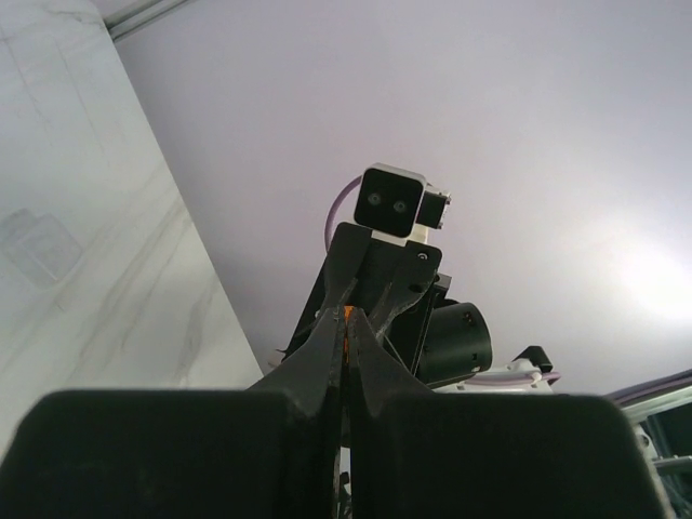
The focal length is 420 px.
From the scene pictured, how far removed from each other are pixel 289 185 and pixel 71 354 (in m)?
0.459

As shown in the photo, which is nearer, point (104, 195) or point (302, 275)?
point (104, 195)

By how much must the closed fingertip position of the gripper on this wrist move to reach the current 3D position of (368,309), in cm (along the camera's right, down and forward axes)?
(1.9, 1.0, 9.4)

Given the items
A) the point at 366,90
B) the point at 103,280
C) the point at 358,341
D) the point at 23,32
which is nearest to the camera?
the point at 358,341

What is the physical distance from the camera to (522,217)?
29.90 inches

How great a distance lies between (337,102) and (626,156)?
0.512 meters

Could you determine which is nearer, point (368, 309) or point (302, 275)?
point (368, 309)

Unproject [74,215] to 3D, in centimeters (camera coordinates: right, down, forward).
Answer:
(-29.9, -5.0, 46.1)

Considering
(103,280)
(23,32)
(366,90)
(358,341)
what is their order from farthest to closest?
(366,90), (23,32), (103,280), (358,341)

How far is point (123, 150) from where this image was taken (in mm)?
615

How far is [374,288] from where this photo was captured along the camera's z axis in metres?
0.251

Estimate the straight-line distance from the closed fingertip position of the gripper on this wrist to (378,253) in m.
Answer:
0.118

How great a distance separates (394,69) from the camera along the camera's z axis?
2.386ft

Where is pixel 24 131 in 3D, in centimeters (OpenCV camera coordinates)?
(-33.8, -13.7, 44.0)

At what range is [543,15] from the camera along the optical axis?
2.278 feet

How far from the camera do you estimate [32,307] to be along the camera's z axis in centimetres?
36.7

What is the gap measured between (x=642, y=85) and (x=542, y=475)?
0.890m

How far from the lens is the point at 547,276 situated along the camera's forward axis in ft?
2.552

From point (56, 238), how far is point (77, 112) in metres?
0.213

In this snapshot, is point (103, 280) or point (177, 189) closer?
point (103, 280)

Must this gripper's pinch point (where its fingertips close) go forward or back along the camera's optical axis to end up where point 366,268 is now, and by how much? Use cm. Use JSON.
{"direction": "forward", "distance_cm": 10.7}

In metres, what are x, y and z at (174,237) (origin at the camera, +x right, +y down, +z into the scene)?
(-0.267, -0.038, 0.658)

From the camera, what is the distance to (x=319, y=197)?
0.761 meters

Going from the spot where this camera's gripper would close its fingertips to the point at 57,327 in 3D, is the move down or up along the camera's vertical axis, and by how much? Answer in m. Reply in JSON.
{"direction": "down", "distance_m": 0.042}

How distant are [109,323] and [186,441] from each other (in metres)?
0.484

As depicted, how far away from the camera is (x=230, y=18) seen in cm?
73.5

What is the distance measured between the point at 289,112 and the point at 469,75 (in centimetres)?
31.9
